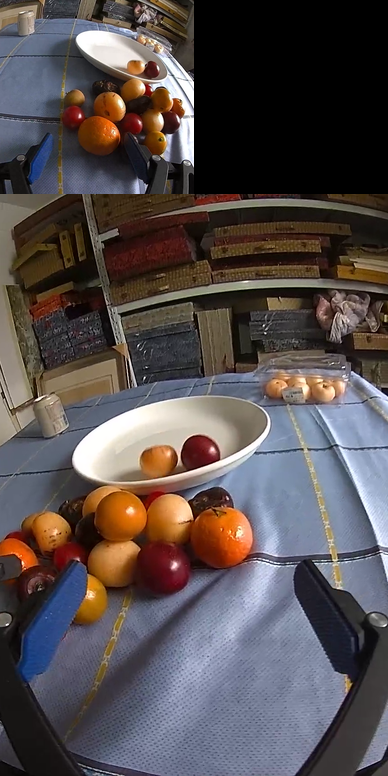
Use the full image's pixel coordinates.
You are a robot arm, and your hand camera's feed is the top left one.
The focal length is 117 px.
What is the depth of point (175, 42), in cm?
114.0
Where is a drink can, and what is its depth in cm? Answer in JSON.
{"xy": [26, 23], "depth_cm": 27.6}
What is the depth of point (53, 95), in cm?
18.2
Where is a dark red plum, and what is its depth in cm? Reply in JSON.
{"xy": [152, 69], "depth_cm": 22.9}
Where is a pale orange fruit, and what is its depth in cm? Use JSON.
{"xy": [136, 67], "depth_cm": 22.0}
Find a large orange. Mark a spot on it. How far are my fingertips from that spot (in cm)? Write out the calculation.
Where the fingertips would meet: at (89, 134), depth ≈ 13.1 cm
Large orange: at (99, 135), depth ≈ 11.0 cm
Ahead = object depth - fingertip depth = 11.0 - 13.1 = -2.1 cm
Right of the fingertips ≈ 1.0 cm
Down from the fingertips ≈ -0.4 cm
Straight-line distance = √(ahead² + right² + down²) = √((-2.1)² + 1.0² + (-0.4)²) = 2.4 cm
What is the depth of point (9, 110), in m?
0.149
